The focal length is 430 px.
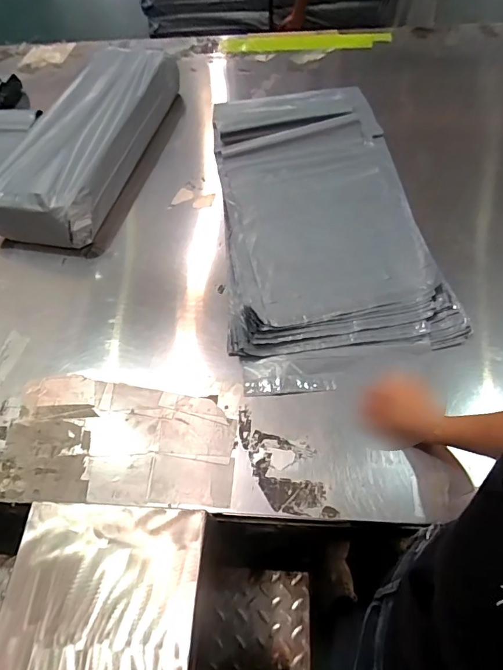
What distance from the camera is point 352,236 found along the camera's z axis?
922 millimetres

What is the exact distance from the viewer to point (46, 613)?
514mm

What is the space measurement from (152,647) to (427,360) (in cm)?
56.8

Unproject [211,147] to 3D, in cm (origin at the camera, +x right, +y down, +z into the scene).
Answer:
(-10.2, -48.2, 109.9)

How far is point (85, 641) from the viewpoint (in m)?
0.50

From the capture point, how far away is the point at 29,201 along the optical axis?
0.85 m

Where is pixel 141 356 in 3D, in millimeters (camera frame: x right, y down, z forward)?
(-198, 39, 772)

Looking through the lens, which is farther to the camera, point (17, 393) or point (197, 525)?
point (17, 393)

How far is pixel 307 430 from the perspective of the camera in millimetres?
682

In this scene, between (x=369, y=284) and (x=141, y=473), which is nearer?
(x=141, y=473)

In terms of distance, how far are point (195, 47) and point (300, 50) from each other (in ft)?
1.24

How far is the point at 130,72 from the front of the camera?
3.726 ft

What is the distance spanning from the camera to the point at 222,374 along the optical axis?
74.3 cm

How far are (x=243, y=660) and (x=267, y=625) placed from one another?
68 millimetres

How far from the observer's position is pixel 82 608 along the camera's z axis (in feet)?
1.69

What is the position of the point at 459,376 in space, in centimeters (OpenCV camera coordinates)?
(34.7, 6.9, 71.1)

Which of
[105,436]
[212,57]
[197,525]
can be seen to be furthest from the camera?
[212,57]

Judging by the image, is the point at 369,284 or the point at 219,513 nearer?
the point at 219,513

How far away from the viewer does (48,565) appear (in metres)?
0.53

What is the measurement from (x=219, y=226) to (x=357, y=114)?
1.736 feet

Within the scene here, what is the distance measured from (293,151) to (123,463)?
792mm

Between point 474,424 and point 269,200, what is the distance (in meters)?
0.64

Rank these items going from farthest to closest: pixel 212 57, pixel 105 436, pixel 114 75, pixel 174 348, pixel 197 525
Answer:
pixel 212 57 → pixel 114 75 → pixel 174 348 → pixel 105 436 → pixel 197 525
